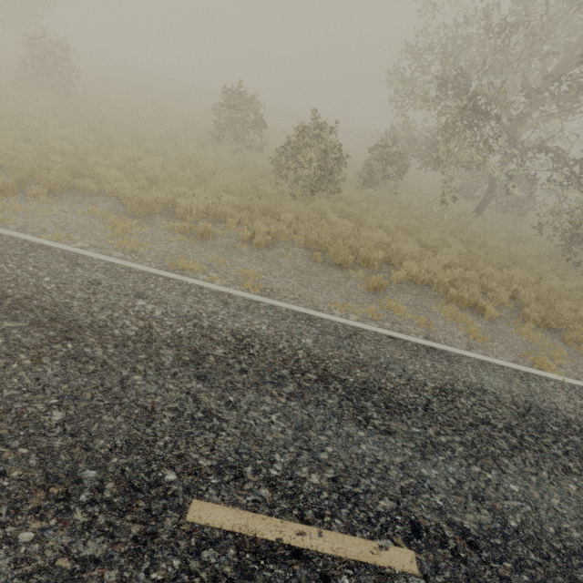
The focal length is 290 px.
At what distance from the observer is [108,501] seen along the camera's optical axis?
2.63m

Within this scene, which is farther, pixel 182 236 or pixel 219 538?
pixel 182 236

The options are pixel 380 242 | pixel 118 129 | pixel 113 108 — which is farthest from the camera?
pixel 113 108

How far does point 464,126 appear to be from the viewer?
1139cm

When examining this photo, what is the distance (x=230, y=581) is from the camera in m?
2.41

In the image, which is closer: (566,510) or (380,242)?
(566,510)

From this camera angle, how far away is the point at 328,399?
13.5 ft

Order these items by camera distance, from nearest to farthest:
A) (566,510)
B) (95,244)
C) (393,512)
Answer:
(393,512), (566,510), (95,244)

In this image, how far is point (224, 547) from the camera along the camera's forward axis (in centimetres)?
257

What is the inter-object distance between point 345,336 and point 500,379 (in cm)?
304

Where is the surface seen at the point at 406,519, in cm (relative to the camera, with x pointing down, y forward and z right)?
(242, 309, 122)

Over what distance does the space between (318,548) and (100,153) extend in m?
12.9

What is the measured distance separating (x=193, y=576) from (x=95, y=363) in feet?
8.46

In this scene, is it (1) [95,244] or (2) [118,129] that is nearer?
(1) [95,244]

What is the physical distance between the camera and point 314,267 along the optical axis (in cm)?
772

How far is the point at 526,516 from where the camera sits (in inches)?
135

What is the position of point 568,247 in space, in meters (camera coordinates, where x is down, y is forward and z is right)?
(-2.15, 14.16, 13.48)

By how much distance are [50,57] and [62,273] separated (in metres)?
18.5

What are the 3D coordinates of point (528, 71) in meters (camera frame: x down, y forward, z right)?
(-9.91, 13.13, 10.69)

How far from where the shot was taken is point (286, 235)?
8.62m

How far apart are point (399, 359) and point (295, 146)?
894 centimetres

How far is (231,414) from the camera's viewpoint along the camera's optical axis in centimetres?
358

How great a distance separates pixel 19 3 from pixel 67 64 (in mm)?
22749
